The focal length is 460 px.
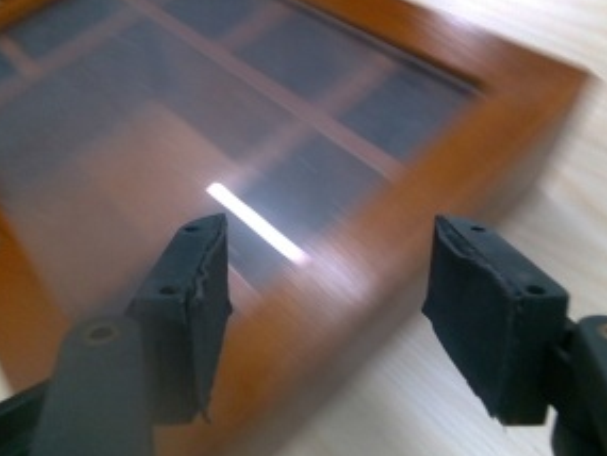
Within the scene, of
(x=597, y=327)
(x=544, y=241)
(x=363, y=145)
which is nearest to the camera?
(x=597, y=327)

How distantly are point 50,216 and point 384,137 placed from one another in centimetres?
12.9

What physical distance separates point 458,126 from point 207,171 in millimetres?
93

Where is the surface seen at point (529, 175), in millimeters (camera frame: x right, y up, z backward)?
(86, 20, -179)

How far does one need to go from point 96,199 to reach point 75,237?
1.8cm

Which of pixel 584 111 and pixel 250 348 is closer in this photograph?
pixel 250 348

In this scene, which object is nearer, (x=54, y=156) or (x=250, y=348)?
(x=250, y=348)

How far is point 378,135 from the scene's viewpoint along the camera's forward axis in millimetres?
173

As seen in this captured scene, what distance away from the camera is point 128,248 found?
161 millimetres

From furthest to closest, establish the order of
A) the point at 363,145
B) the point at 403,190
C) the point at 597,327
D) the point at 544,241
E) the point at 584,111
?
1. the point at 584,111
2. the point at 544,241
3. the point at 363,145
4. the point at 403,190
5. the point at 597,327

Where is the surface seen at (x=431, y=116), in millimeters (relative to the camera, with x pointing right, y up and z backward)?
(47, 42, -173)

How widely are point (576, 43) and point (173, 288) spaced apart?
0.27 meters

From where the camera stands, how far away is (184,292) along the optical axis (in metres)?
0.07

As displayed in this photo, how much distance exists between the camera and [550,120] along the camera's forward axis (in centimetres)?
16.1

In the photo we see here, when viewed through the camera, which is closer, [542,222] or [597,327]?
[597,327]

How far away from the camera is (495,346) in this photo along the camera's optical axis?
75 millimetres

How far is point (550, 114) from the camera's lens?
16.1 centimetres

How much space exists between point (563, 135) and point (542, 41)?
10.1cm

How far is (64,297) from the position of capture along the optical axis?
0.15m

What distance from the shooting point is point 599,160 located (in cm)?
20.9

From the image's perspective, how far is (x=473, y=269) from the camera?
8.0 cm

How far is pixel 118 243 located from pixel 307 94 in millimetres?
95

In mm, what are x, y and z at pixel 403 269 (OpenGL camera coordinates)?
(29, -12, -138)
